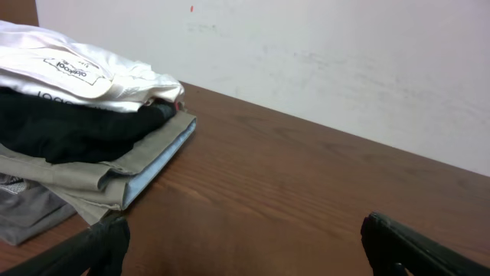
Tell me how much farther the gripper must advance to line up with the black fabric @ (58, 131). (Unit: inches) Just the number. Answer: 6
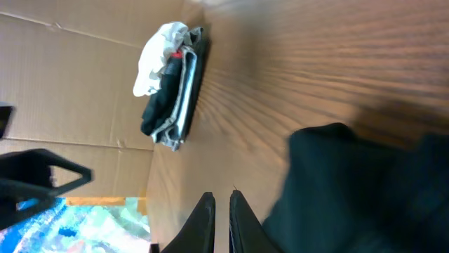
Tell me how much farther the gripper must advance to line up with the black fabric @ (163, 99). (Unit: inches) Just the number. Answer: 16
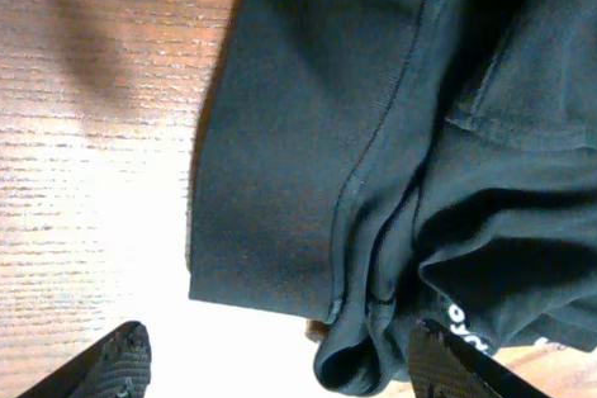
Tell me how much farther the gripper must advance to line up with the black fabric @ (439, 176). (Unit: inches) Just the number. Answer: 3
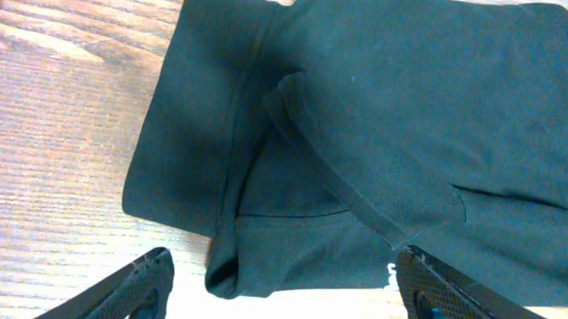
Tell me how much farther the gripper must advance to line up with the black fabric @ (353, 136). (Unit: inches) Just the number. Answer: 6
